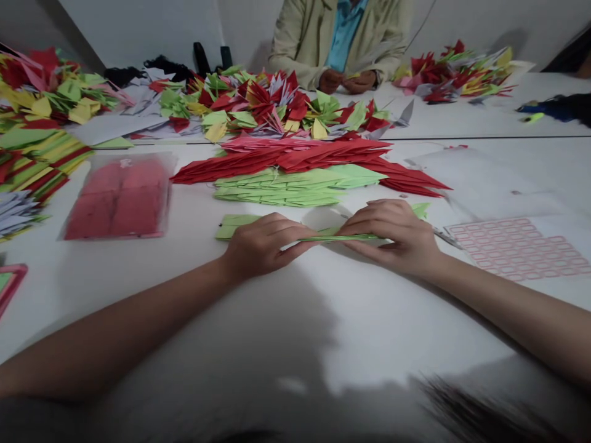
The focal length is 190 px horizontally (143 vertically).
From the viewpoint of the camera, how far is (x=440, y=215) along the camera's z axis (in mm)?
373

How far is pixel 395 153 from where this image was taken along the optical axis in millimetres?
474

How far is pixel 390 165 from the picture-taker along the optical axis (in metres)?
0.39

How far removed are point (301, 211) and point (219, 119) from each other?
332 millimetres

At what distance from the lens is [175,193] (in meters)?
0.34

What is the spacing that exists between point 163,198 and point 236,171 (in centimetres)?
13.4

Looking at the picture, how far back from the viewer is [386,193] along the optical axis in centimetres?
39.2

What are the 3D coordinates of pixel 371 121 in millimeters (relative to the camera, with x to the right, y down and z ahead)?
(177, -316, 484)

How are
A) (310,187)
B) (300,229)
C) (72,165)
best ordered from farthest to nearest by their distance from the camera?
1. (72,165)
2. (310,187)
3. (300,229)

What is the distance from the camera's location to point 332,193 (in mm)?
341

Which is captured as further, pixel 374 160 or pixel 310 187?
pixel 374 160

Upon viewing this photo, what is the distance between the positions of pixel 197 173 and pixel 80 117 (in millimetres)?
438

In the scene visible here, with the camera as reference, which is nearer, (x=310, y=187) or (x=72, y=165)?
(x=310, y=187)

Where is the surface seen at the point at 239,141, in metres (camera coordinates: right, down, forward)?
(-0.104, -0.192, 0.344)

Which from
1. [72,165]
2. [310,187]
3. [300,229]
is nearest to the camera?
[300,229]

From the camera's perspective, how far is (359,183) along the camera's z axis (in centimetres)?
36.4

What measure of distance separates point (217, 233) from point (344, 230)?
184 mm

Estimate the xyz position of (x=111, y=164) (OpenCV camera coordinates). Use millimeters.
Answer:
(-342, -140, 325)

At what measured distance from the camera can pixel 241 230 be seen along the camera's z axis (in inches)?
8.73

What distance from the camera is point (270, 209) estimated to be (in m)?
0.33

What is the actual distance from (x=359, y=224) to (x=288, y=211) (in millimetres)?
140

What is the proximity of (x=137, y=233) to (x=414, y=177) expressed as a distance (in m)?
0.49

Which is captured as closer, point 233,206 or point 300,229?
point 300,229
